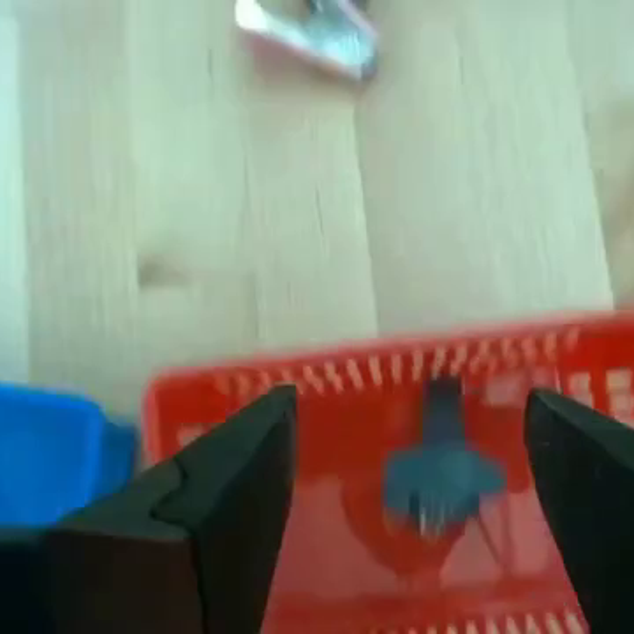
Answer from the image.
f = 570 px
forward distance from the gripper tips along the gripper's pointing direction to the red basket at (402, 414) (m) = 0.096
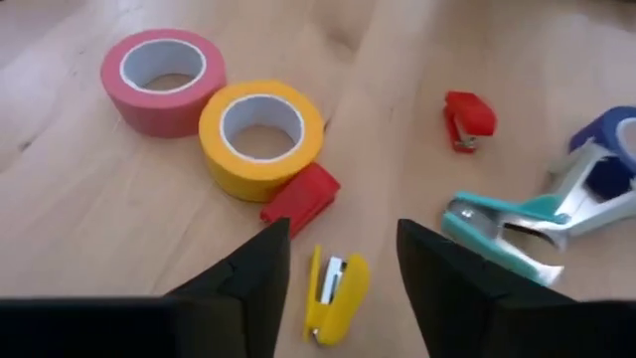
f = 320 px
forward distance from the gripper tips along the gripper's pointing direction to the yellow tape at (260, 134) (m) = 0.087
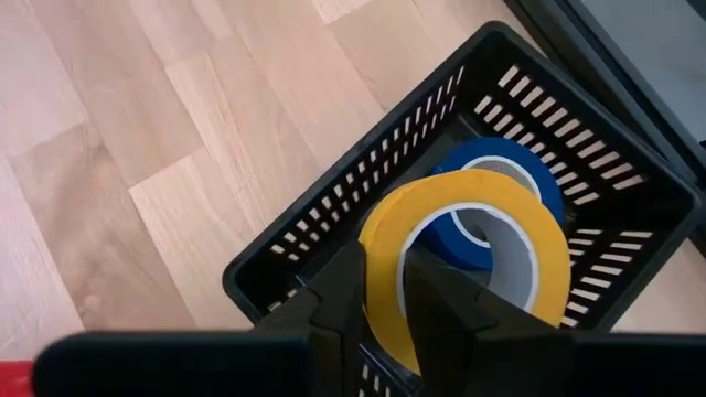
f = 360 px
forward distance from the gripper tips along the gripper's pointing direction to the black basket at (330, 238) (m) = 0.064
